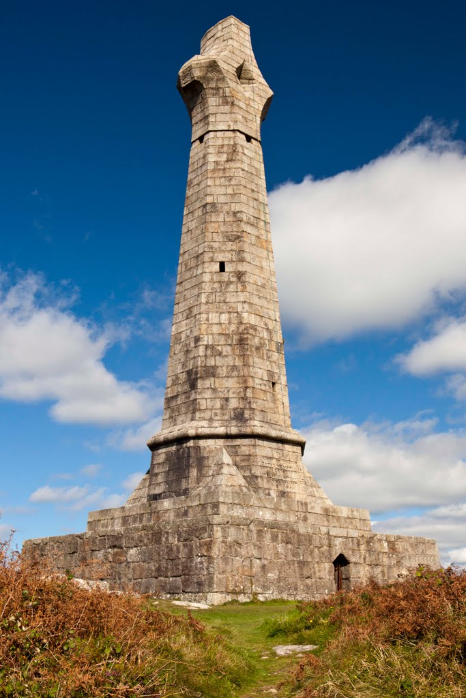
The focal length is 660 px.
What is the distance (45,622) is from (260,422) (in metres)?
10.7

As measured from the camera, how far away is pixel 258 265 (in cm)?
1728

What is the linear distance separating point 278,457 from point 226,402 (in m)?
1.83

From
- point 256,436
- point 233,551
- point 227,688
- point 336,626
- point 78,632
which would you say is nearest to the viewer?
point 78,632

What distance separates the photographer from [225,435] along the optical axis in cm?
1536

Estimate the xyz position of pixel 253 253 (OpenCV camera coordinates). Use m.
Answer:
(0.54, -2.50, 17.25)

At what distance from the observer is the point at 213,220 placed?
56.8 ft

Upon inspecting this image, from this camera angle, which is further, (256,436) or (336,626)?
(256,436)

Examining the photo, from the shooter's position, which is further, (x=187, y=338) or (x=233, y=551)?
(x=187, y=338)

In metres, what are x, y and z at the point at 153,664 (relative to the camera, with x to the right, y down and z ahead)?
(-0.70, 2.76, 5.73)

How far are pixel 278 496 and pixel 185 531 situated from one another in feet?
9.13

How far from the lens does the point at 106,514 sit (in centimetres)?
1647

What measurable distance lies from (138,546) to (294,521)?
3465 mm

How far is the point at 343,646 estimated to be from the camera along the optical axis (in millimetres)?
7160

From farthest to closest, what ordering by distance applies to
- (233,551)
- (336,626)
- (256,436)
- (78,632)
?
(256,436) > (233,551) > (336,626) > (78,632)

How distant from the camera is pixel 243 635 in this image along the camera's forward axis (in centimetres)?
941

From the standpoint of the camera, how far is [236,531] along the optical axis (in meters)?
13.2

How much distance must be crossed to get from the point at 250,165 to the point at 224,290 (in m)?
3.92

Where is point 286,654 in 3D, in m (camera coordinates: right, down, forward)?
(0.68, 3.89, 8.34)

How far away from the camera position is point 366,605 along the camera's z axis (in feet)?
29.2

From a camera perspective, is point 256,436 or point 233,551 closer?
point 233,551

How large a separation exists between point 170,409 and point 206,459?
6.18 ft

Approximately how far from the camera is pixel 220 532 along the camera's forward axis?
13.0 meters
